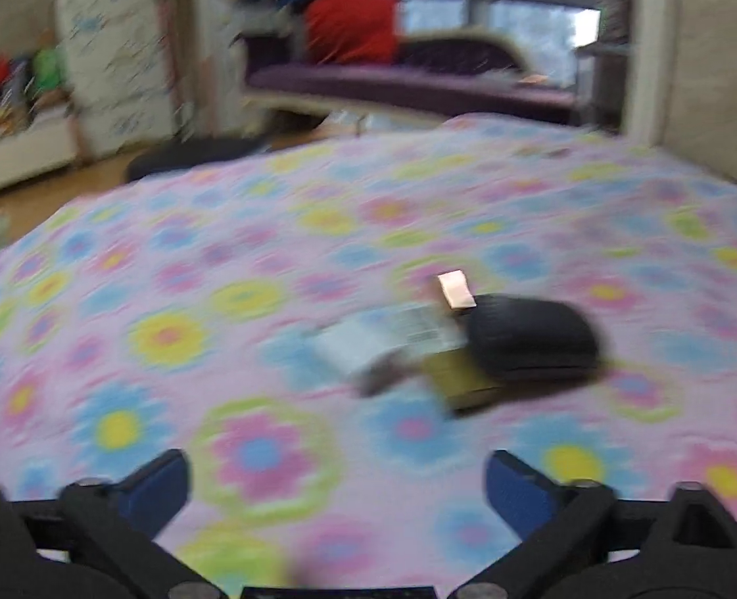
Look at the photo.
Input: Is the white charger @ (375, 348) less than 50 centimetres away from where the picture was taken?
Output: yes
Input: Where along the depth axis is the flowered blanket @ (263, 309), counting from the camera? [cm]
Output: 32.0 centimetres
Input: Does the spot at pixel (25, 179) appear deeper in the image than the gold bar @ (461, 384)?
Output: yes
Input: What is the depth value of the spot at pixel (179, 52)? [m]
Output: 2.269 metres
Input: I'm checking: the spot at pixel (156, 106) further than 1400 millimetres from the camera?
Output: yes
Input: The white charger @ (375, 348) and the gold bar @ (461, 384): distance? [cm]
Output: 5.0 centimetres
